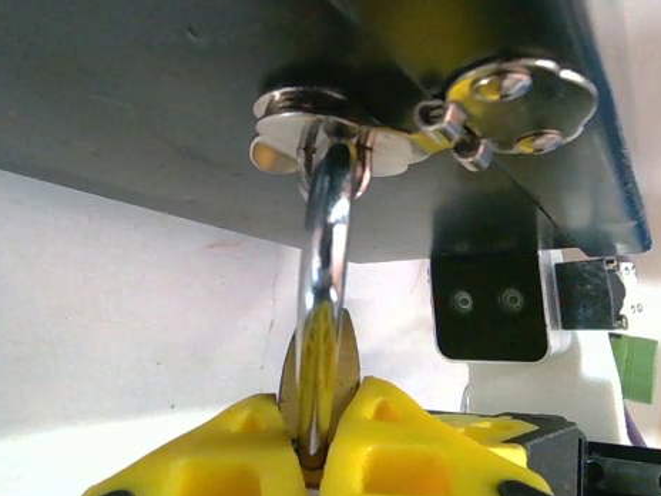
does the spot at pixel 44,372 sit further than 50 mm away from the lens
Yes.
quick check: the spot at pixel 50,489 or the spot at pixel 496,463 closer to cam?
The spot at pixel 496,463.
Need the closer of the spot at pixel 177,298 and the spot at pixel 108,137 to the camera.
The spot at pixel 108,137.
